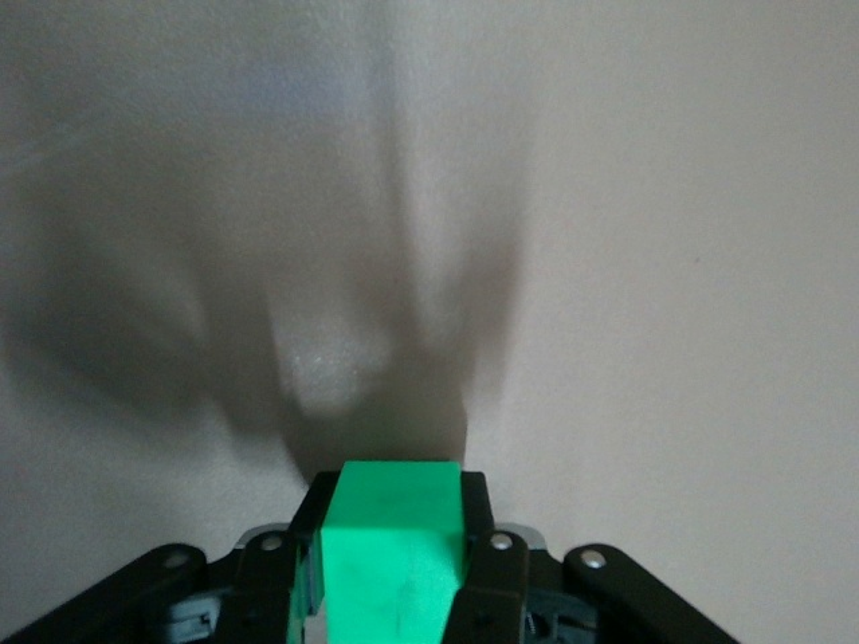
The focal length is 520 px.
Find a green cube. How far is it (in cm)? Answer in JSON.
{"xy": [391, 550], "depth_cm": 12.4}
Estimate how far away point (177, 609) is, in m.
0.103
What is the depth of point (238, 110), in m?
0.120
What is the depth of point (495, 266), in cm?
14.4
